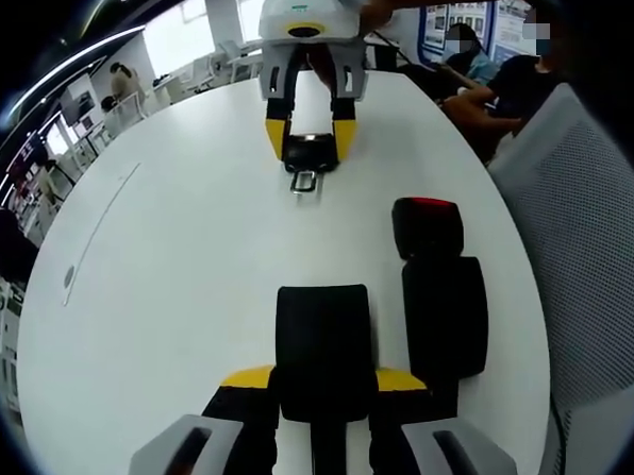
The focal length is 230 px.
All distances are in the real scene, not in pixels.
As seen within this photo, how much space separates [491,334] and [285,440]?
15.9 cm

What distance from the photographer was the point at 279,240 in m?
0.176

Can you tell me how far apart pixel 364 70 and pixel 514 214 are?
239 mm

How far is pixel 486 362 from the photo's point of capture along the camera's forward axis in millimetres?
107

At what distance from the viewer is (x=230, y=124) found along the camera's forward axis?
318 millimetres

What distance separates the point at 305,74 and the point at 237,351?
0.642m

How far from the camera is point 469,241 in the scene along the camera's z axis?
0.537 ft

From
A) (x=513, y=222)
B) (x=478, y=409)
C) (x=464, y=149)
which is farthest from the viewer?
(x=464, y=149)

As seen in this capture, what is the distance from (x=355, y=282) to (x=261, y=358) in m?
0.082

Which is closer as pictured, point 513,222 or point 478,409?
point 478,409

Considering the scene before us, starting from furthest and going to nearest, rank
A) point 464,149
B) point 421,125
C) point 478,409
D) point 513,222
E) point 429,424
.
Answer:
point 421,125 > point 464,149 > point 513,222 > point 478,409 > point 429,424

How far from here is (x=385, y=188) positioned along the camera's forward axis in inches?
7.95

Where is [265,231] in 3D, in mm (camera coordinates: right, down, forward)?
(-42, -6, 182)

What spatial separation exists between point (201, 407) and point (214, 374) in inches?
1.09

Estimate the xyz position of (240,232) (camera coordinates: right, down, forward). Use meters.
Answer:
(-0.064, -0.005, 0.184)

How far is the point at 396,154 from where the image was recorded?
235mm

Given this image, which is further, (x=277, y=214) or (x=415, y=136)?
(x=415, y=136)

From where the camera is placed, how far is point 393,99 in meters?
0.352

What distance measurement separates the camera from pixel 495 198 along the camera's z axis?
0.193 metres

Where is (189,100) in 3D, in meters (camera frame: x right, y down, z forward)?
(-0.394, -0.441, 0.533)

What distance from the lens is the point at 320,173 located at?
0.218 m

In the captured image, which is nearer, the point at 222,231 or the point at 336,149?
the point at 222,231

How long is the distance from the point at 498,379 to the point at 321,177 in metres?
0.231
